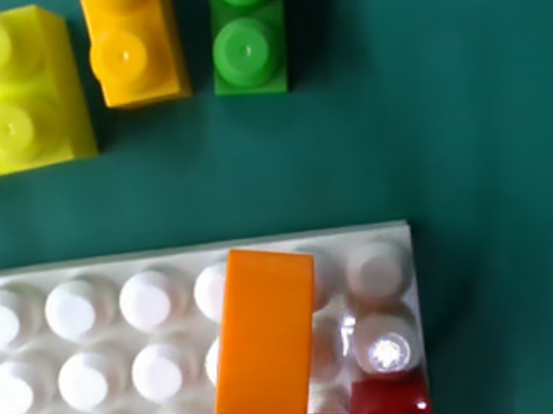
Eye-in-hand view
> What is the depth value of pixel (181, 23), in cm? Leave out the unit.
35.2
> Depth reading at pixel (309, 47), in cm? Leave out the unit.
35.1
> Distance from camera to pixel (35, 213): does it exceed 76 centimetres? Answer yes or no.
No.
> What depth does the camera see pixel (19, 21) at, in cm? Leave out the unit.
31.2
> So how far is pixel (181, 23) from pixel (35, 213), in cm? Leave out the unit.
11.1
